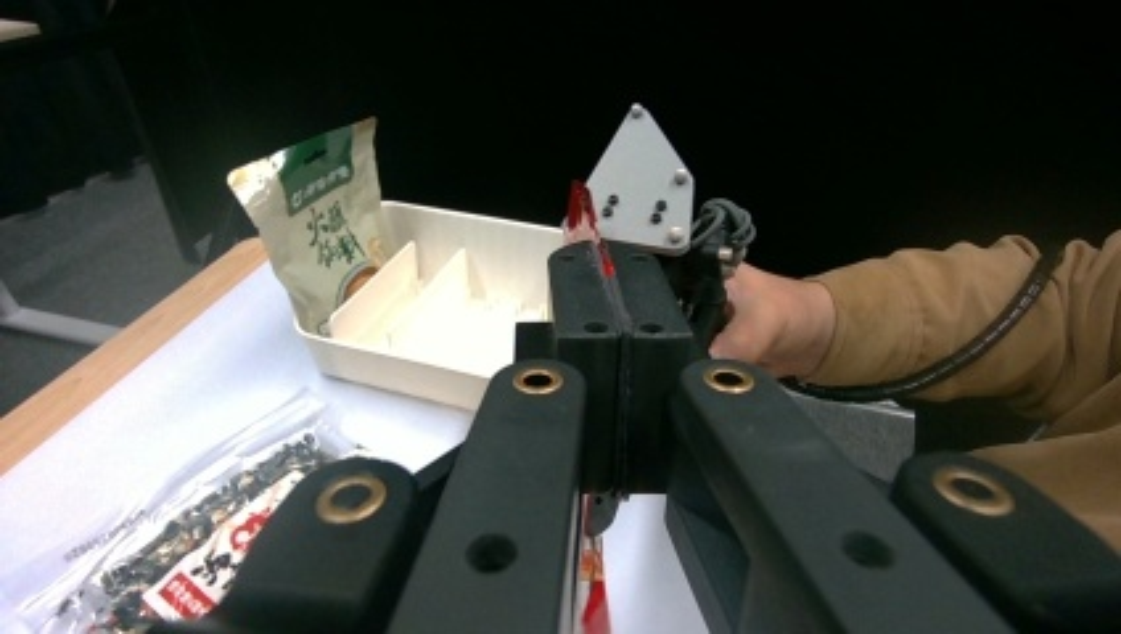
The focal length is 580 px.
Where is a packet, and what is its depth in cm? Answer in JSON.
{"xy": [310, 188], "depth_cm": 41.9}
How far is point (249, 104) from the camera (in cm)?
117.1
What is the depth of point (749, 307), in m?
0.296
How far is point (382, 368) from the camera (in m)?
0.419
